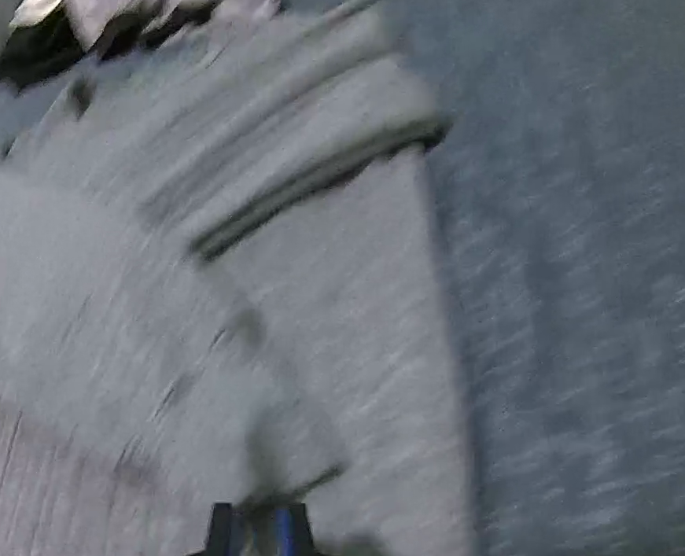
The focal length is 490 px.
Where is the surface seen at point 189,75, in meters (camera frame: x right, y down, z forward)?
(-0.124, -0.187, 0.391)

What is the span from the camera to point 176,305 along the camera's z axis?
0.204 meters

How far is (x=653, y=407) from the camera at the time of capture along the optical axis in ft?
0.463

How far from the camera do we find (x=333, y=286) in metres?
0.208

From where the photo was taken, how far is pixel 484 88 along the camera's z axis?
0.289 m

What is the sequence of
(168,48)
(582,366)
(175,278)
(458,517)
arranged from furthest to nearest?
(168,48)
(175,278)
(582,366)
(458,517)

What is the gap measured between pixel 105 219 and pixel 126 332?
0.093 m

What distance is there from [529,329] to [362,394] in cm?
7.0

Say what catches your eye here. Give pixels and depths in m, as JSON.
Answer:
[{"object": "sweatshirt", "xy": [116, 327], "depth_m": 0.201}]

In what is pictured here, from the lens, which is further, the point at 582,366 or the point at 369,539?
the point at 582,366

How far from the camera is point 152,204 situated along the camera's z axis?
0.265 meters

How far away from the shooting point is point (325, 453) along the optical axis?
15.4cm

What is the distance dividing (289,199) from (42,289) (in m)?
0.144

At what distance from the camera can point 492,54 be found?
0.317 meters

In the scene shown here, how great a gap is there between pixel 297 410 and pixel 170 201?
157 mm

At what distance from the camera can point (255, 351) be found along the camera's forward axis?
18.3 cm

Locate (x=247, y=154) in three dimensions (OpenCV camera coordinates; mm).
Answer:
(-52, -72, 269)

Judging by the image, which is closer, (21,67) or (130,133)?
(130,133)
